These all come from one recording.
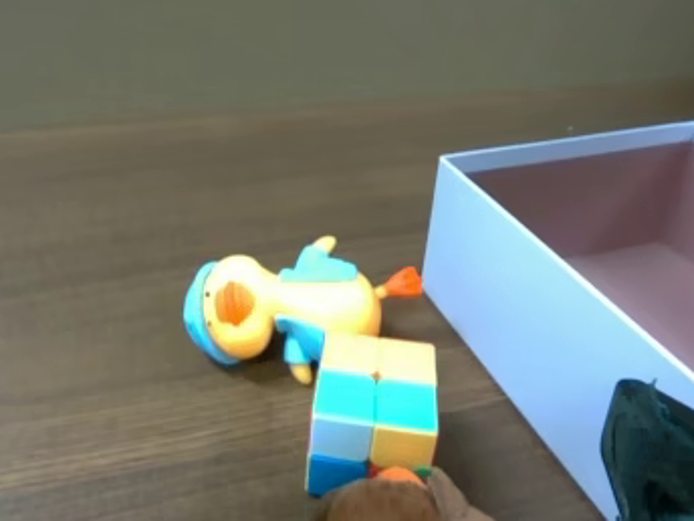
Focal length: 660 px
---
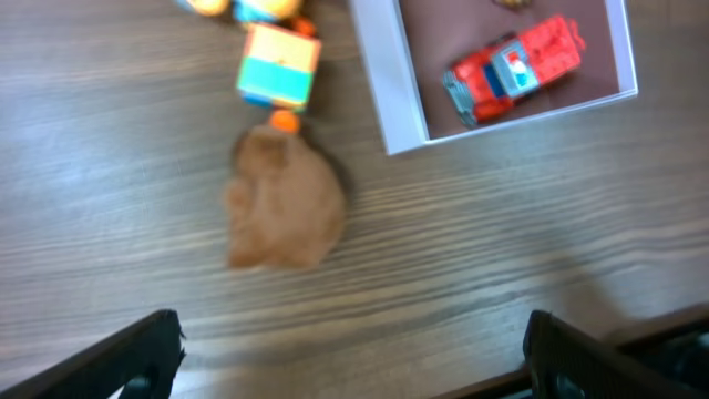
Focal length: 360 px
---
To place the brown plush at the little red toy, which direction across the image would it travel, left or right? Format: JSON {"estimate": "right"}
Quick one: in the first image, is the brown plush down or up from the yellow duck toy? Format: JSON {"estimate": "down"}
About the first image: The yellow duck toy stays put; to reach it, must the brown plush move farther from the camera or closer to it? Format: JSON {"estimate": "farther"}
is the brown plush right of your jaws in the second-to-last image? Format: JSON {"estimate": true}
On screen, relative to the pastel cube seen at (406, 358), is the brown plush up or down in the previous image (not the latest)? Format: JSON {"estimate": "down"}
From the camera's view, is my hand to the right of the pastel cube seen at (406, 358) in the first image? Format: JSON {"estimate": false}
